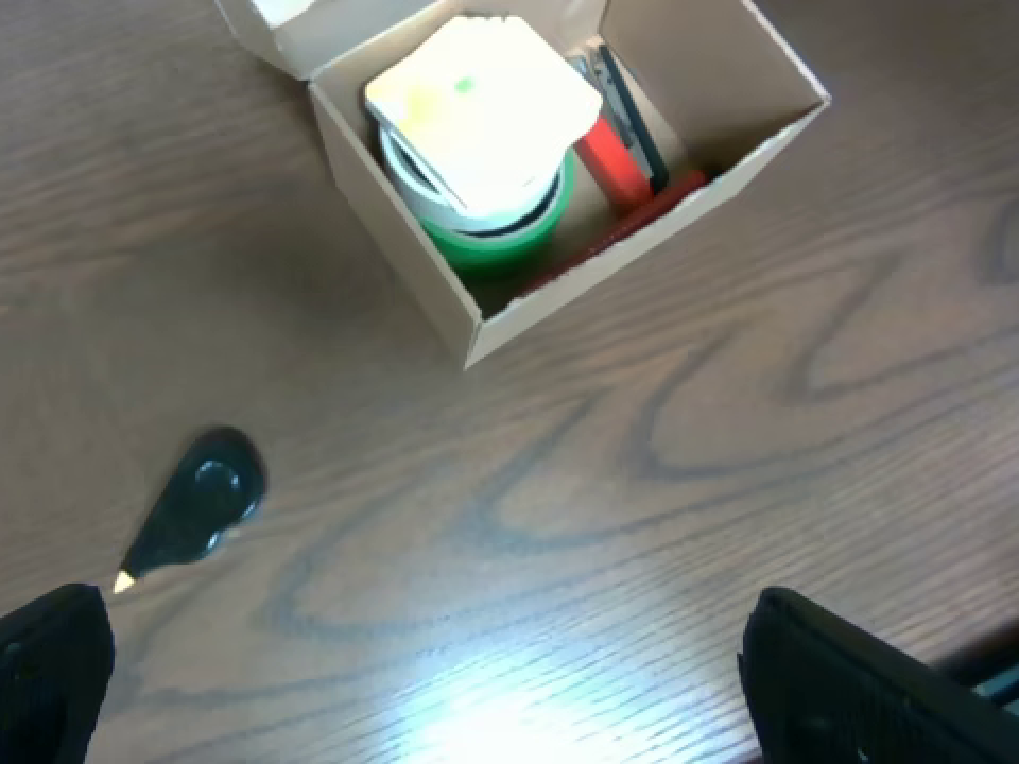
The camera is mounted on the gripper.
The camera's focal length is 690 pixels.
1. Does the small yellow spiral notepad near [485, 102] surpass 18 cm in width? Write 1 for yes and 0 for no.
0
